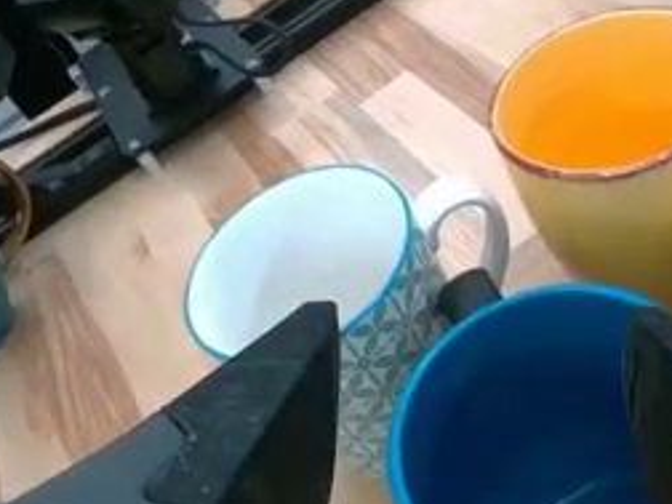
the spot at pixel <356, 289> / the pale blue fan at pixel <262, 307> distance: Not in the image.
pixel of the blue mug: <540, 444>
